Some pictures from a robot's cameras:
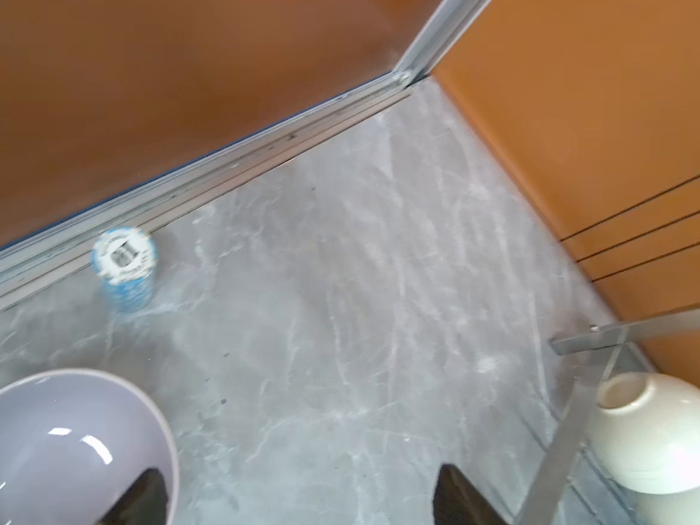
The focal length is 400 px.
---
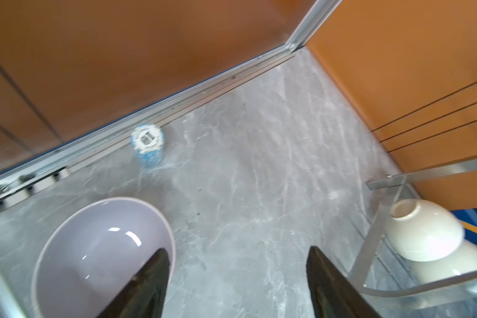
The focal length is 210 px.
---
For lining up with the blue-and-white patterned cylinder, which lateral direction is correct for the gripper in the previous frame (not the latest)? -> left
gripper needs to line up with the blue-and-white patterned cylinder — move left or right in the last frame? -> left
